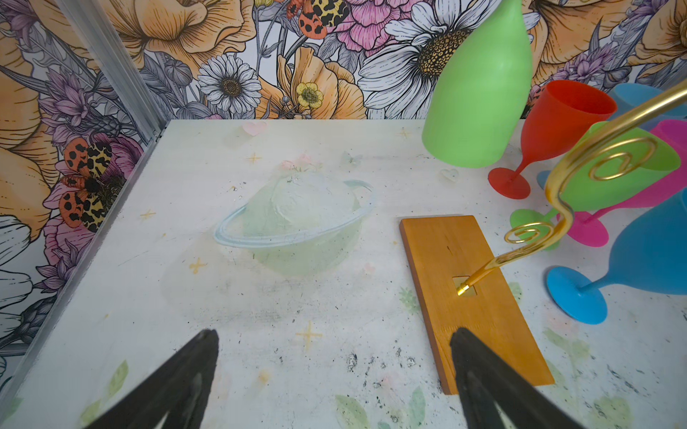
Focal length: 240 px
How far the fingers are from the gold stem?
Options: 372 millimetres | 186 millimetres
186 millimetres
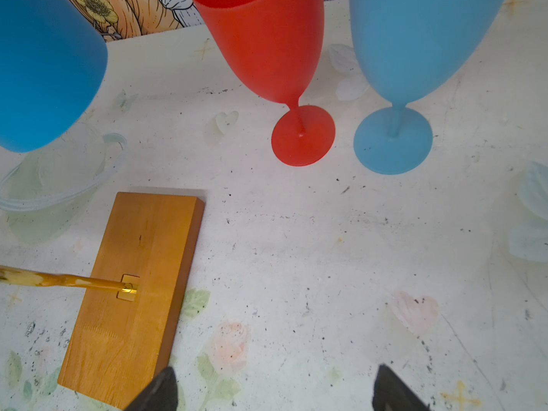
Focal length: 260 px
How far the fingers are from the stem near [396, 124]?
Options: 111 millimetres | 1173 millimetres | 244 millimetres | 535 millimetres
244 millimetres
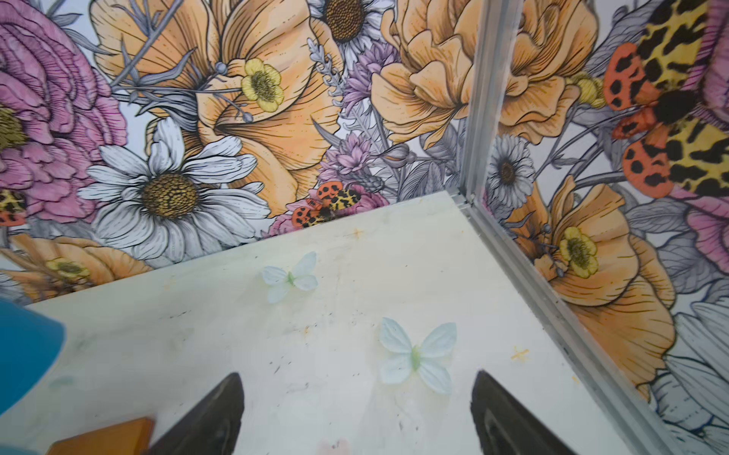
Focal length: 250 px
How far the fingers are from the stem near [611, 177]?
Options: 518 millimetres | 764 millimetres | 238 millimetres | 351 millimetres
351 millimetres
